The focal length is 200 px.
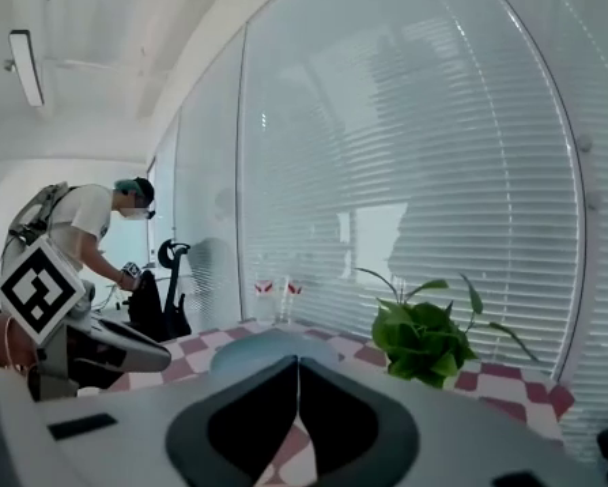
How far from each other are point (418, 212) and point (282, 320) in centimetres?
48.0

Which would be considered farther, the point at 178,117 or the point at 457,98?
the point at 178,117

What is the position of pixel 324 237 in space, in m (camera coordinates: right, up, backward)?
(0.061, 0.019, -0.609)

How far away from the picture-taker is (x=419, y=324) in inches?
9.24

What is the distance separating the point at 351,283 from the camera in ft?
1.797

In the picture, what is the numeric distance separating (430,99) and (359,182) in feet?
0.892

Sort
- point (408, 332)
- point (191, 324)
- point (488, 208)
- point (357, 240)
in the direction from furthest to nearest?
point (191, 324) → point (357, 240) → point (488, 208) → point (408, 332)

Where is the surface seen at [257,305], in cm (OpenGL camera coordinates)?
(-14.5, -19.3, -61.5)

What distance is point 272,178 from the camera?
0.753m

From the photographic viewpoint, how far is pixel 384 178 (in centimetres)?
48.5

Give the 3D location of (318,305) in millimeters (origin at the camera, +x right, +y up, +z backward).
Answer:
(47, -194, -624)

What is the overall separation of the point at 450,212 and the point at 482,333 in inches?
10.62

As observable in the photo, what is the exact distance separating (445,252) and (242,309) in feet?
2.751

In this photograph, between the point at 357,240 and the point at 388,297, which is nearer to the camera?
the point at 388,297

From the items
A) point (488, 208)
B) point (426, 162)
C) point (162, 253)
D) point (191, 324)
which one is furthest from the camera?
point (191, 324)

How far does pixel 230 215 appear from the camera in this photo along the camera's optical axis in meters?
0.949

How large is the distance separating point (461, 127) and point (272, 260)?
60.4cm

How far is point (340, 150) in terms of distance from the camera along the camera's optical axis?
0.561 metres

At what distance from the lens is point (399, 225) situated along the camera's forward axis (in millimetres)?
464

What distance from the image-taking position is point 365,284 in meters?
0.522

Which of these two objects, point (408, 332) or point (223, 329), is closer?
point (408, 332)

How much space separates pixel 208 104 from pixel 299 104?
0.906 meters

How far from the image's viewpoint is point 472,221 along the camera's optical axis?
1.172 ft
